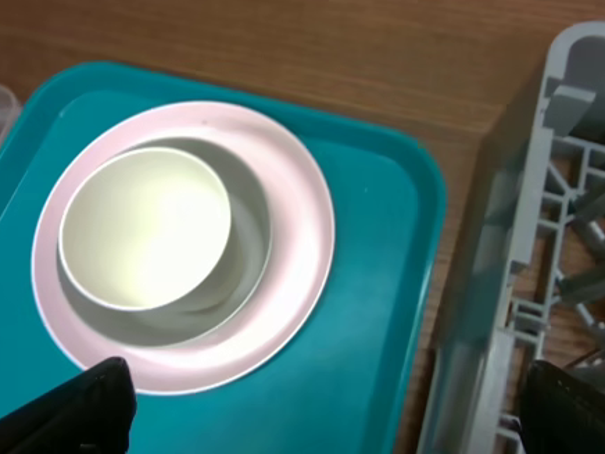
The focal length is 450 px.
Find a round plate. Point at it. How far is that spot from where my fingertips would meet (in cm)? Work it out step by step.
Where the fingertips would meet: at (324, 384), depth ≈ 9.5 cm
Round plate: at (188, 367), depth ≈ 26.1 cm
Forward = object depth - fingertip depth = 26.1 - 9.5 = 16.6 cm
Right of the fingertips ≈ -7.9 cm
Down from the fingertips ≈ 5.1 cm
Total distance = √(forward² + right² + down²) = √(16.6² + (-7.9)² + 5.1²) = 19.1 cm
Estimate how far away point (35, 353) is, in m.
0.276
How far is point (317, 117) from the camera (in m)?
0.309
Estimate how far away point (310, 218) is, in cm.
28.6
